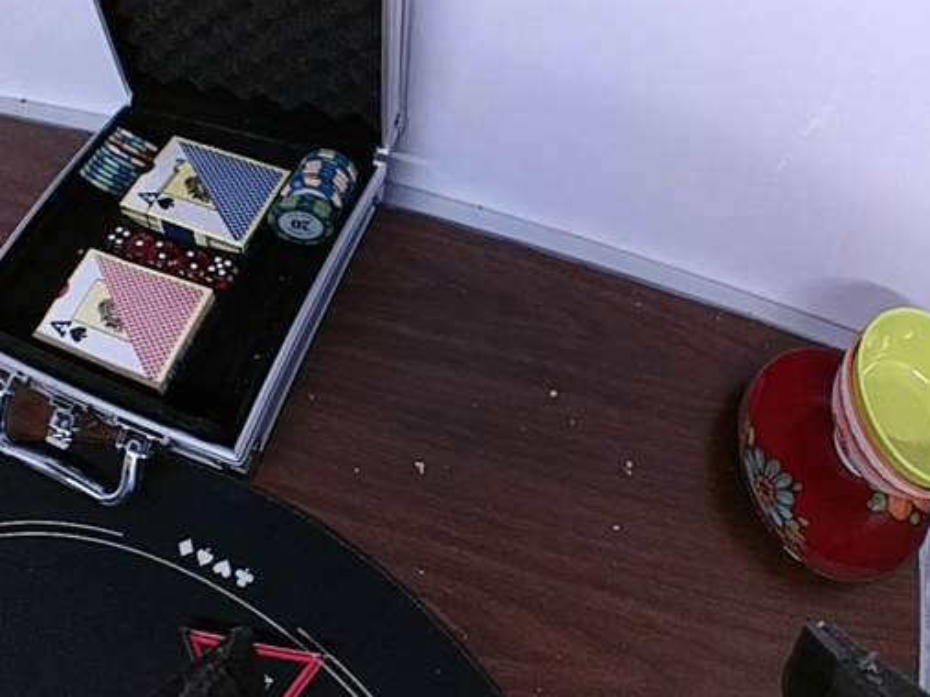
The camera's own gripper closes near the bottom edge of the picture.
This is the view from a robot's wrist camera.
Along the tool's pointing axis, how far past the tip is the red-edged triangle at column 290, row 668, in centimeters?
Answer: Approx. 9.9 cm.
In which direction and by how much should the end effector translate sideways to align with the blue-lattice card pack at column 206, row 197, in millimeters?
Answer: 191 mm to the left.
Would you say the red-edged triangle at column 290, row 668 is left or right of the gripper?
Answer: Confirmed: left.
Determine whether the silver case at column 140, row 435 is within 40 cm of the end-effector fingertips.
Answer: yes
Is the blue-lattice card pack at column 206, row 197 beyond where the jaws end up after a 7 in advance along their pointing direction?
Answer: yes
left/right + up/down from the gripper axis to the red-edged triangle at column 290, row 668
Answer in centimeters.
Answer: Shift 10.6 cm to the left and 14.3 cm down.
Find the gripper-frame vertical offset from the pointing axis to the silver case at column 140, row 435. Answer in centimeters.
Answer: For the arm to point straight at the silver case at column 140, row 435, its up/down shift in the tool frame is 5.5 cm down.
